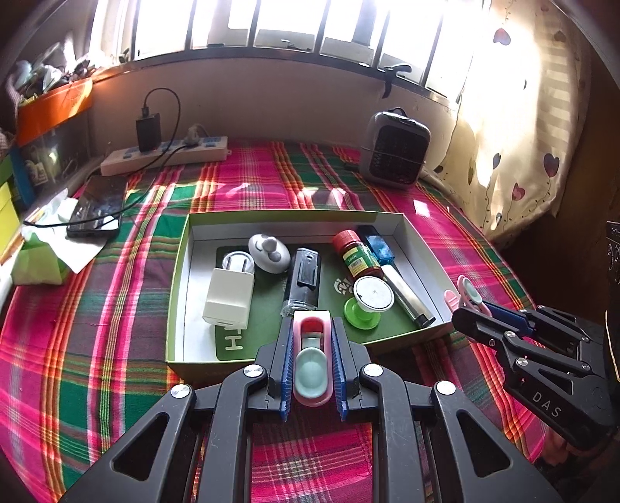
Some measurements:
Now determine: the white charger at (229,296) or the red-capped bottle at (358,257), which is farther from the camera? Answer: The red-capped bottle is farther.
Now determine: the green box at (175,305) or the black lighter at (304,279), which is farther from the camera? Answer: The black lighter is farther.
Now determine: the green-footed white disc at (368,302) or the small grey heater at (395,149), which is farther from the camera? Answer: The small grey heater is farther.
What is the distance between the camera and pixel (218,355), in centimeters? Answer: Somewhere near 15.5 centimeters.
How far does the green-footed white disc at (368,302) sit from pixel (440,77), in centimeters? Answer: Just about 67.5 centimeters.
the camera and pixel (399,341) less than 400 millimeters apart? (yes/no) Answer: Yes
